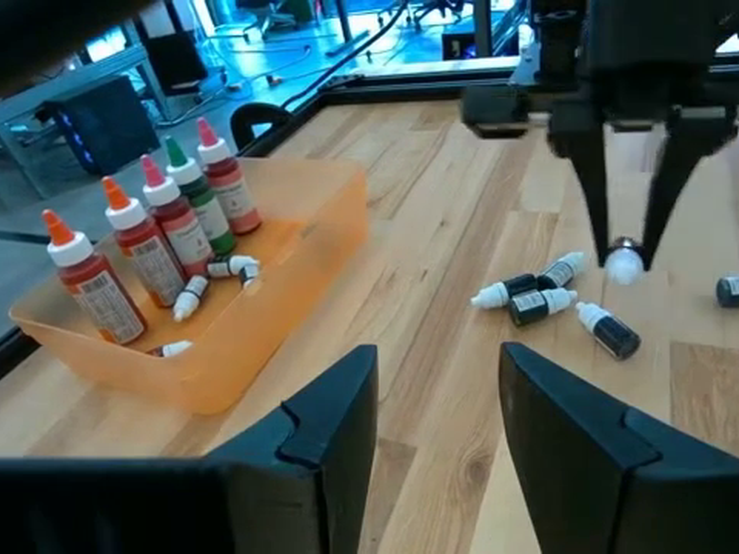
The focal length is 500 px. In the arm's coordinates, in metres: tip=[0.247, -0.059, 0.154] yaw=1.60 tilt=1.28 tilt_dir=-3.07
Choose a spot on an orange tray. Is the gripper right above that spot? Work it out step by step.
Orange tray: at (277, 270)
Where the gripper would land: below the picture
Error right in the picture: about -0.111 m
Error up in the picture: about 0.216 m
Picture right, in the arm's axes = (cos(yaw), sin(yaw)) = (cos(1.60), sin(1.60)) = (-0.029, 1.000)
Picture up, in the arm's axes = (-sin(yaw), cos(yaw)) = (-1.000, -0.029)
Move = error right * picture right + error up * picture up = -0.111 * (-0.029, 1.000) + 0.216 * (-1.000, -0.029) = (-0.213, -0.117) m
Goal = tip + move = (0.247, -0.059) + (-0.213, -0.117) = (0.034, -0.176) m
Distance to move = sqrt((-0.213)^2 + (-0.117)^2) = 0.243 m
Lined up (within 0.02 m)? 0.243 >= 0.02, so no
